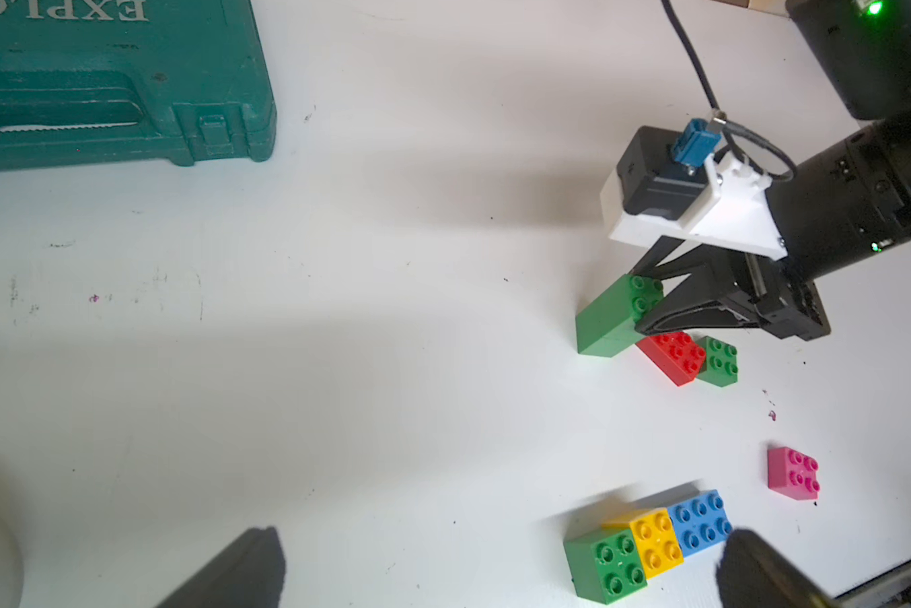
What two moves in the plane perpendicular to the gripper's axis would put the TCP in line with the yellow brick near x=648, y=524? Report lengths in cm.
9.4 cm to the right; 16.2 cm down
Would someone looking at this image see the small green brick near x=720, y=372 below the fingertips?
no
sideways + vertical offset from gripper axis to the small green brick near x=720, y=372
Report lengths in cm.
18.5 cm to the right; 13.6 cm down
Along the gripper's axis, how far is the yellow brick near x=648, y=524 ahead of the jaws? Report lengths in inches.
5.2 in
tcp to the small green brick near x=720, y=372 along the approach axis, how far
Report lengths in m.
0.250 m
